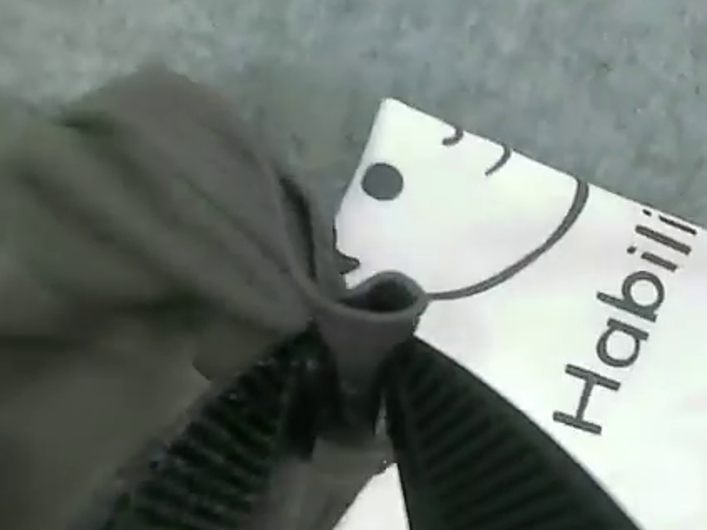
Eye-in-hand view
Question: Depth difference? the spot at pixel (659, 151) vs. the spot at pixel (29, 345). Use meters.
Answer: ~0.035 m

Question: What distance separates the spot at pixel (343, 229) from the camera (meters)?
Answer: ~0.203 m

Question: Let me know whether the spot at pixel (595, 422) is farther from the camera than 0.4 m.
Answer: no

